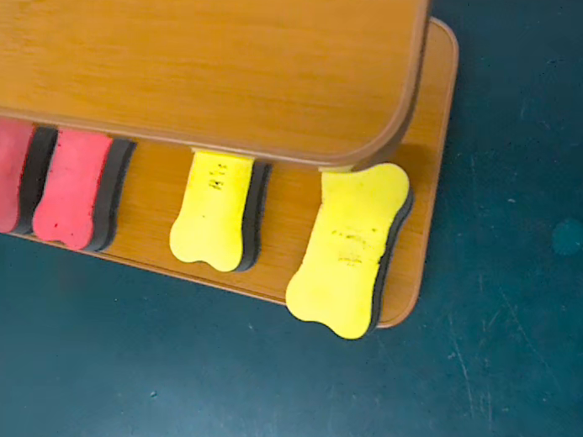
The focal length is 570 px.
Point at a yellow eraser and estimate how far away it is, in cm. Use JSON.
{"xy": [336, 286], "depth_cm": 23.8}
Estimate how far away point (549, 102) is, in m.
0.251
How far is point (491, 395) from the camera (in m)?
0.238
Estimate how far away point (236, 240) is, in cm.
26.2
